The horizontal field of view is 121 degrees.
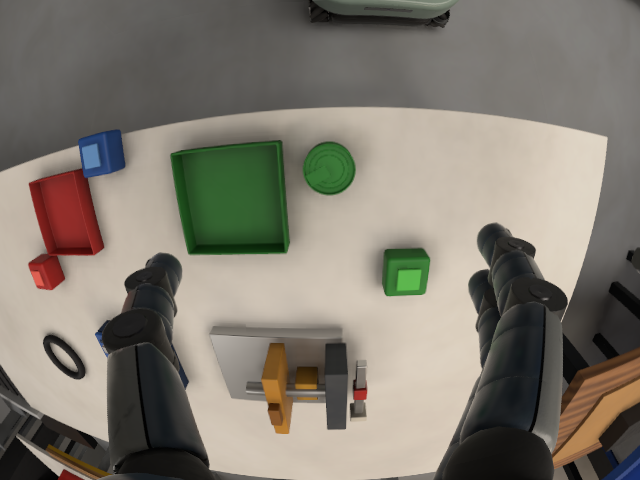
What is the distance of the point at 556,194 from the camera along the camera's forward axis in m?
0.339

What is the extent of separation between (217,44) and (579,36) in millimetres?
1544

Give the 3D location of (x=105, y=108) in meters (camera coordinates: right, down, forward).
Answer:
(-0.918, -0.563, 0.989)

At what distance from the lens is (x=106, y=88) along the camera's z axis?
95.4cm

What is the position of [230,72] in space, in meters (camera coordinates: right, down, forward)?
(-0.323, -0.605, 0.951)

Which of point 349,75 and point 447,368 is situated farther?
point 349,75

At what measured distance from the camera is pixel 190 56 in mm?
922

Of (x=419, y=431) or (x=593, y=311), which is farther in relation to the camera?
(x=593, y=311)

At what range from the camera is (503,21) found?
2.663 feet

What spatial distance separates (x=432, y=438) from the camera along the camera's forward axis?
0.568m

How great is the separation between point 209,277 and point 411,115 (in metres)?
0.336

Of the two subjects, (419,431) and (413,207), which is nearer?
(413,207)

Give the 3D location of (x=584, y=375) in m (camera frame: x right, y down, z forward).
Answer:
(0.704, 0.361, 0.533)

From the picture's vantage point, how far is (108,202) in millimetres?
365

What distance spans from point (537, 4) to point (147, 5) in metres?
1.591

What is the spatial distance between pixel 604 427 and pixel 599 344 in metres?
1.052

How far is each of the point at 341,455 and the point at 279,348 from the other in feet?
1.385

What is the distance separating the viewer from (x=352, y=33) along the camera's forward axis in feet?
2.910

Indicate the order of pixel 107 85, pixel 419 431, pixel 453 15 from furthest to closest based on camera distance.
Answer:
pixel 107 85 → pixel 453 15 → pixel 419 431

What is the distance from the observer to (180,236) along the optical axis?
1.256 feet

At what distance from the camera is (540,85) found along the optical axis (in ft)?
2.949

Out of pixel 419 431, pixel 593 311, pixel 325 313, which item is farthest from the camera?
pixel 593 311

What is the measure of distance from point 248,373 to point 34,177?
504 millimetres
